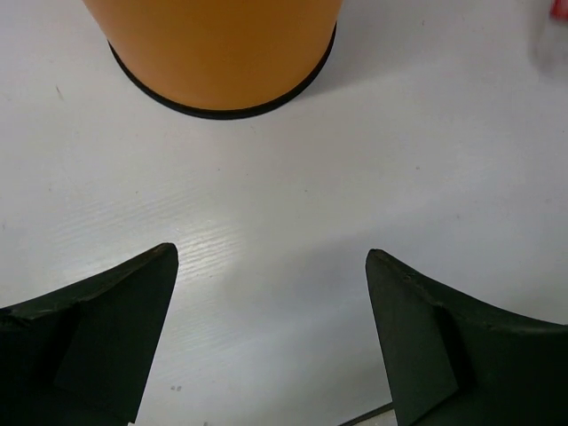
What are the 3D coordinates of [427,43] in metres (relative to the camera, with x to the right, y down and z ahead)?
(0.153, -0.185, 0.369)

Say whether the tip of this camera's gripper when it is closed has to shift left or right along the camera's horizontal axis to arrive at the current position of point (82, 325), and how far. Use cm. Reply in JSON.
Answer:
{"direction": "left", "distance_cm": 4.1}

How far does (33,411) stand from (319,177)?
11.55 inches

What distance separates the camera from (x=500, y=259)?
34.4 centimetres

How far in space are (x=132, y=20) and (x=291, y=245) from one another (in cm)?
21.5

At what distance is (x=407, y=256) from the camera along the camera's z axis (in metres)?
0.34

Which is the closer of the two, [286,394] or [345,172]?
[286,394]

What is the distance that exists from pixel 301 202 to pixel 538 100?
0.930 feet

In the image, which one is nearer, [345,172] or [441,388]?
[441,388]

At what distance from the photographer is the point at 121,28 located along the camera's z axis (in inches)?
9.78

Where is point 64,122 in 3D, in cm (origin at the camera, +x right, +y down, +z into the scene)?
(-20.7, -8.9, 32.5)

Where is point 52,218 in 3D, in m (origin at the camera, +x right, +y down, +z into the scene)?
(-0.210, 0.002, 0.313)

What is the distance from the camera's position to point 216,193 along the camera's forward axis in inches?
12.95

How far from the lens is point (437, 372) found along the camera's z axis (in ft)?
0.27

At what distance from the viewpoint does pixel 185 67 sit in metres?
0.27

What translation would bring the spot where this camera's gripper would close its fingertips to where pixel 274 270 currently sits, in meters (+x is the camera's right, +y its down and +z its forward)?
(-0.003, 0.033, 0.175)

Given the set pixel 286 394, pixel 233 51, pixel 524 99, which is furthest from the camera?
pixel 524 99

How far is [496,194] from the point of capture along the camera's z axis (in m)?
0.35

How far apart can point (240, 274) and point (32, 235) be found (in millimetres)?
190

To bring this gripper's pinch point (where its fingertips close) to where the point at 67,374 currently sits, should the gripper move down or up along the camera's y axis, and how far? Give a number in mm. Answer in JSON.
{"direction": "down", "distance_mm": 18}

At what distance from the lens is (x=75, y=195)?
0.32m

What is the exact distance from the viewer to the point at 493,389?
0.06 metres

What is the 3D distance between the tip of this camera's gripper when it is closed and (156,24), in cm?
17.9

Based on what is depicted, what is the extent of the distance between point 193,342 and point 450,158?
307 millimetres

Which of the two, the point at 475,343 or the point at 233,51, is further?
the point at 233,51

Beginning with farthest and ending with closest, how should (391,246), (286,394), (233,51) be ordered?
(391,246) → (286,394) → (233,51)

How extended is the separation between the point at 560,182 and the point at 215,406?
0.41 meters
